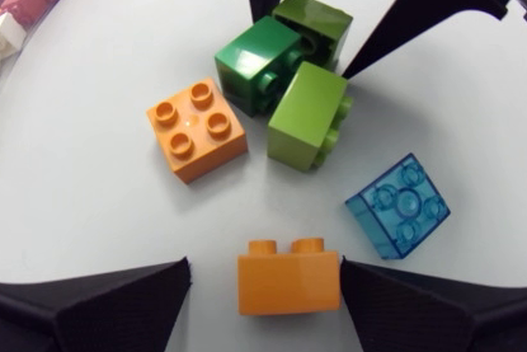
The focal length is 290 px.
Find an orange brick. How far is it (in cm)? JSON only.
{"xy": [288, 280], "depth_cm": 8.5}
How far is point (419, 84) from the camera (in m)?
0.135
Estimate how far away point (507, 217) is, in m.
0.120
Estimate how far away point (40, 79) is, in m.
0.137
